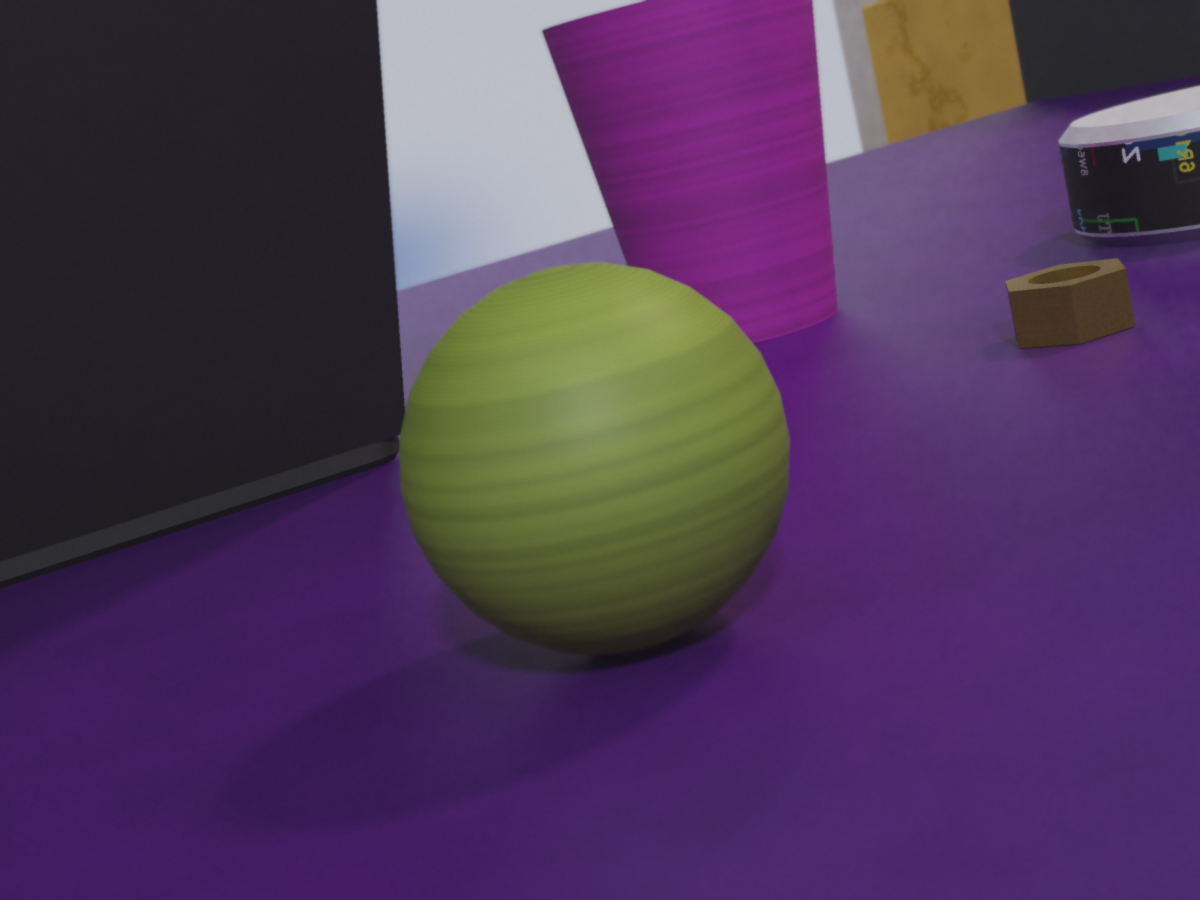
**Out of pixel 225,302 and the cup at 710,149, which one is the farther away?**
cup at 710,149

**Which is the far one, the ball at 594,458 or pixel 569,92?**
pixel 569,92

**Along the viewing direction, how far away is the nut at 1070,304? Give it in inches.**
14.3

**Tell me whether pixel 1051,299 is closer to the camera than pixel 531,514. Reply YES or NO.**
NO

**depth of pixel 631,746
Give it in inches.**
8.2

